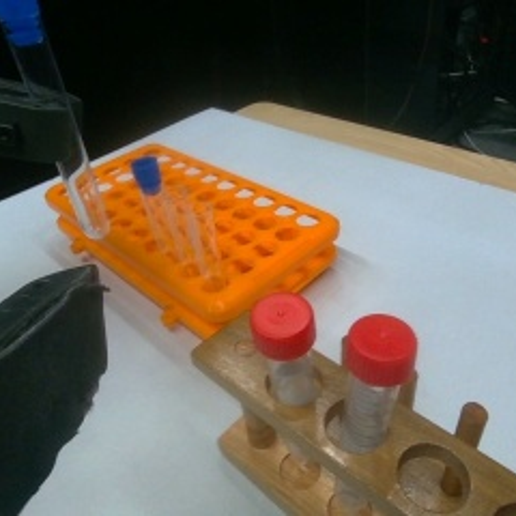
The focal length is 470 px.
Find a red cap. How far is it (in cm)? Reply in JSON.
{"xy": [381, 349], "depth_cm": 13.5}
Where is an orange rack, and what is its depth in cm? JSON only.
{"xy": [276, 233], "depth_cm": 33.3}
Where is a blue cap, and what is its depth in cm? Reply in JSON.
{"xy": [147, 173], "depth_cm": 27.4}
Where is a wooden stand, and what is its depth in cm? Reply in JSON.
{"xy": [424, 476], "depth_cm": 16.3}
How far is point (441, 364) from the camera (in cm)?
28.8
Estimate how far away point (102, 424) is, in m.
0.28
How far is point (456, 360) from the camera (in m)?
0.29
